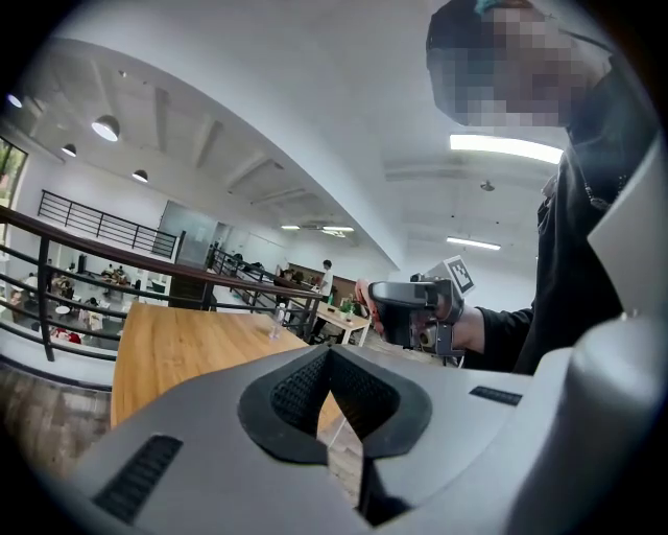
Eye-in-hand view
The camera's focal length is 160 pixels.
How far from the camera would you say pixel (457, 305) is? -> Its depth is about 0.189 m.
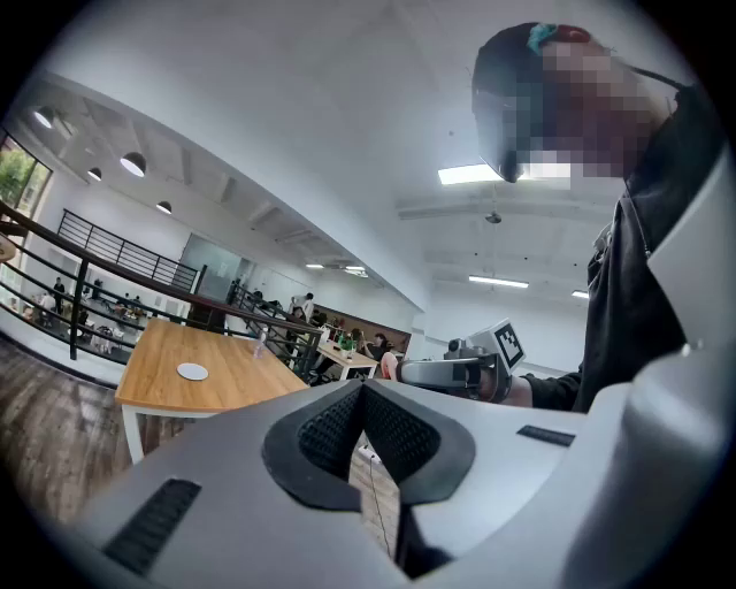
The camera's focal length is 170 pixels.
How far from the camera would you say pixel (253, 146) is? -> Its depth is about 0.999 m.
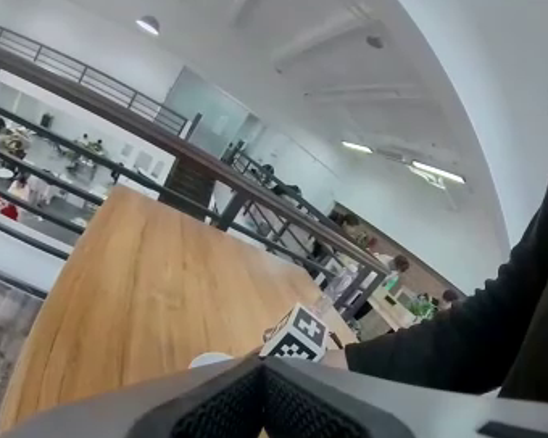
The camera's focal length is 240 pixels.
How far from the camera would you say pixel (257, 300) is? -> Its depth is about 0.594 m.
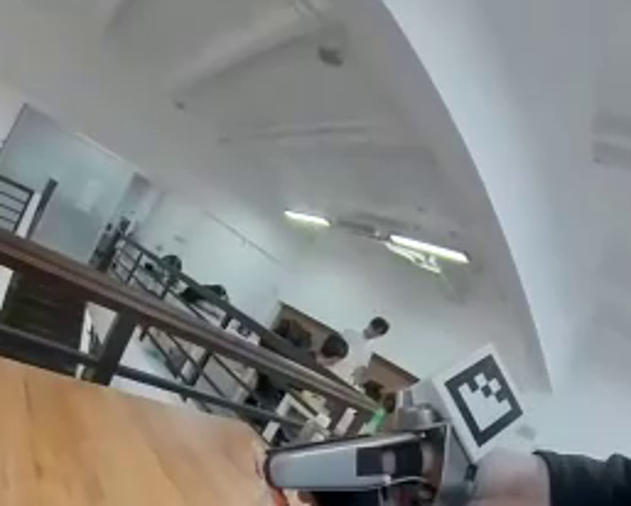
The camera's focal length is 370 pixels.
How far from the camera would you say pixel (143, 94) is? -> Its depth is about 4.825 m.
